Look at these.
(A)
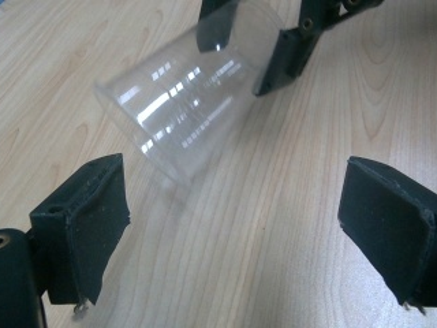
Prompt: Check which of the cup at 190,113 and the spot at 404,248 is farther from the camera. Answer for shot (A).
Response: The cup at 190,113.

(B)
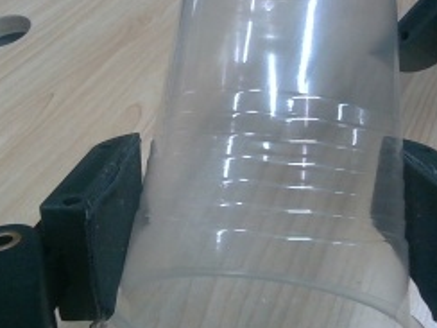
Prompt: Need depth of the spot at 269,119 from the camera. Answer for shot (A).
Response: 0.224m.

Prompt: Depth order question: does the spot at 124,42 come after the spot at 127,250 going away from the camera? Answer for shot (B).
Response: Yes.

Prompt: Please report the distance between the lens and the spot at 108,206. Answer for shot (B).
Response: 0.077m.

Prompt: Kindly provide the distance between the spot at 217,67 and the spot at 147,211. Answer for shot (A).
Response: 0.102m.

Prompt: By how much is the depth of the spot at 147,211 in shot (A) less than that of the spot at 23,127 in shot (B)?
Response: 0.059m.

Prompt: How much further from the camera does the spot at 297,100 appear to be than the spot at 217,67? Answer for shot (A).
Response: 0.065m.

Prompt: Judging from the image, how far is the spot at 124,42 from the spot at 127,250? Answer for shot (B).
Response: 0.256m.

